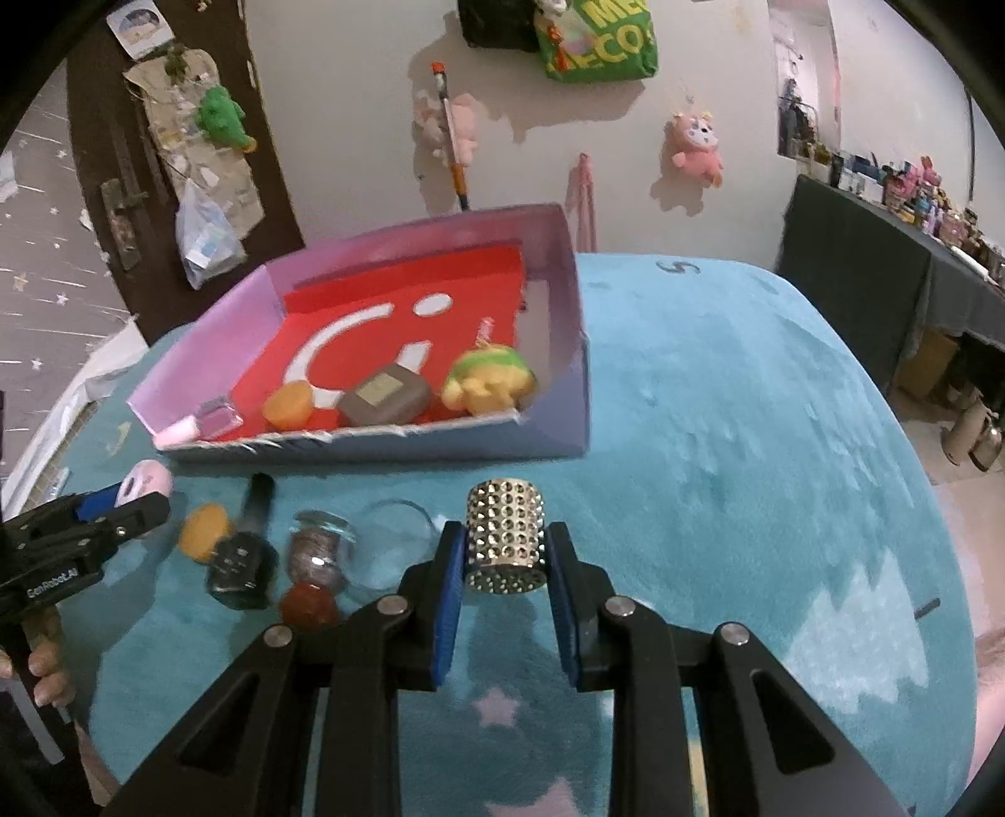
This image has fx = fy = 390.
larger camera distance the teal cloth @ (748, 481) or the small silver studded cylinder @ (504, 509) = the teal cloth
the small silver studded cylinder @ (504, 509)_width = 2 centimetres
